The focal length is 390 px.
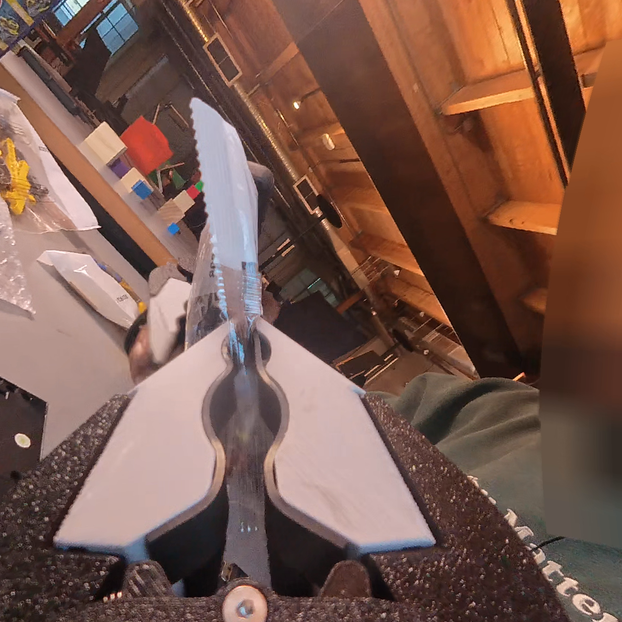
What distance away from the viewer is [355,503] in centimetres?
6.9

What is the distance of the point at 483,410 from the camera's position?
1.387 feet

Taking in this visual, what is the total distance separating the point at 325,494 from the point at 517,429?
36.9 centimetres

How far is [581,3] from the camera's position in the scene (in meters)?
2.966

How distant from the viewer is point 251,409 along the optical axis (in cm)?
12.7

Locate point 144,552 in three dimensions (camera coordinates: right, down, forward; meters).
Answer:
(-0.027, 0.039, 0.056)

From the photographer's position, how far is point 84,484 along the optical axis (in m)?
0.065

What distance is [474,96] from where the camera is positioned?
380.2 cm

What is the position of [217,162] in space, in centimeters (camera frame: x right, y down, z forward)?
(-2.9, -4.3, 12.1)

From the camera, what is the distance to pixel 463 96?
3972 mm

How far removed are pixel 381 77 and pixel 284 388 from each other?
445.9 centimetres

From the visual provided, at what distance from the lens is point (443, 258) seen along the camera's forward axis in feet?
15.717

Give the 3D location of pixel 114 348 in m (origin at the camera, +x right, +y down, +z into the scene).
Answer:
(-0.189, 0.037, 0.355)

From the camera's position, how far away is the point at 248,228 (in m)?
0.127

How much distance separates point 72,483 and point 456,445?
37.8 cm
